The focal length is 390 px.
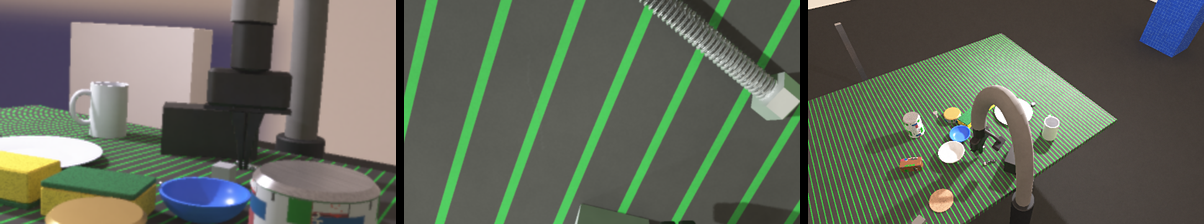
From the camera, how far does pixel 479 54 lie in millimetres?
121

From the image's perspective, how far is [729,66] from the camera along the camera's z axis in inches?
4.25

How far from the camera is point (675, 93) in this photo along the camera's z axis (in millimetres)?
121

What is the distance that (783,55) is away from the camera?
0.376ft

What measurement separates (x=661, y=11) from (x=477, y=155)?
0.254 ft

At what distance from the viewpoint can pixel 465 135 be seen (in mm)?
131

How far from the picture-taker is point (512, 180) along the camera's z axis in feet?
0.449

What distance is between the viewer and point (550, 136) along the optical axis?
5.10 inches

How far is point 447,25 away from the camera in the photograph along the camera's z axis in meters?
0.119

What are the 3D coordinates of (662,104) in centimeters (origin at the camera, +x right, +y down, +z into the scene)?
(2.0, -0.2, 12.3)

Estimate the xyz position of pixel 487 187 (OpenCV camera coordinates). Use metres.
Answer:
(-0.039, 0.026, 0.138)

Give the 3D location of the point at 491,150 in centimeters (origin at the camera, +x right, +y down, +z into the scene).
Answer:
(-3.7, 1.3, 13.3)

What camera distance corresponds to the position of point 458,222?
14.4cm
